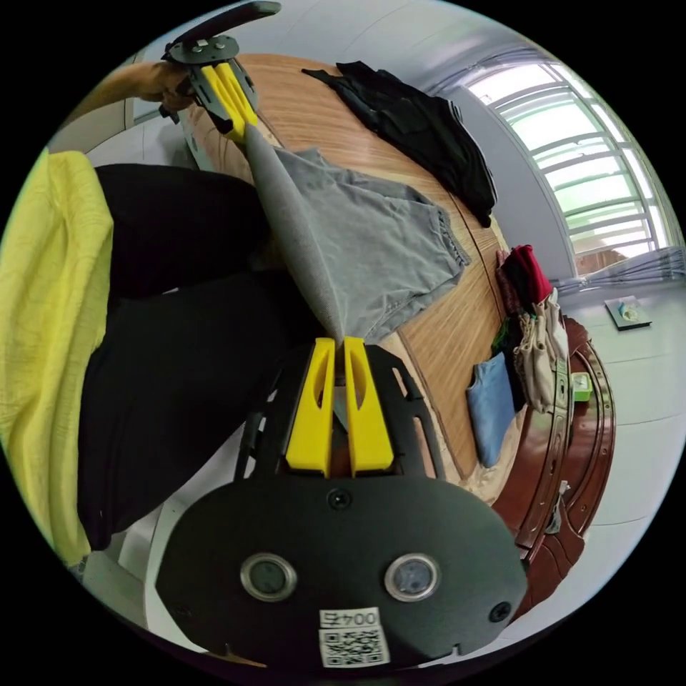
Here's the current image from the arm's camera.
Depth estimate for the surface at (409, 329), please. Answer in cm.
36.7 centimetres.
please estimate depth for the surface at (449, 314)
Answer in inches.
18.5 inches.
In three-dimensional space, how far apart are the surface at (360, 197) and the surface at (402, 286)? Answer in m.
0.192 metres.
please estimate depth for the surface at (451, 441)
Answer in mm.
435 millimetres.
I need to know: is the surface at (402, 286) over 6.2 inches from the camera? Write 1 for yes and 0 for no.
1
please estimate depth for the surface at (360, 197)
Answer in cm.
31.5 centimetres.
